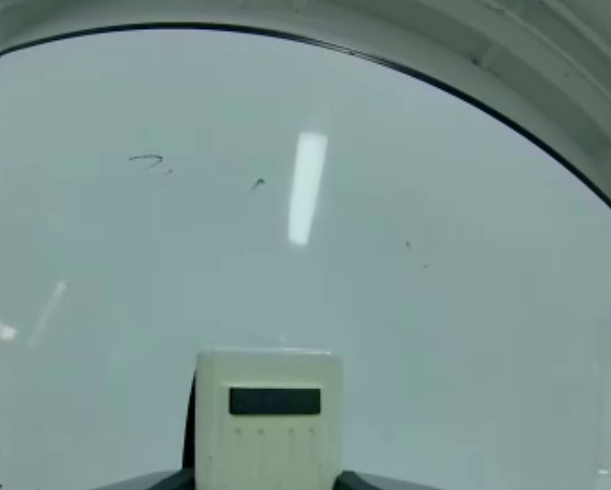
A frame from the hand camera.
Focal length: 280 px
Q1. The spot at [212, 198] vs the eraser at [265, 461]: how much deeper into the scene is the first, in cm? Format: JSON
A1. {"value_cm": 9.7}

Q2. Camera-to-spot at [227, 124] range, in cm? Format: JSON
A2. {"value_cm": 20.6}

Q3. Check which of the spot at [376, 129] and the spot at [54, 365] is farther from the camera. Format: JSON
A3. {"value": "spot at [376, 129]"}

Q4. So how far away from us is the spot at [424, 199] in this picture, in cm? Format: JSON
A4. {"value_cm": 19.2}

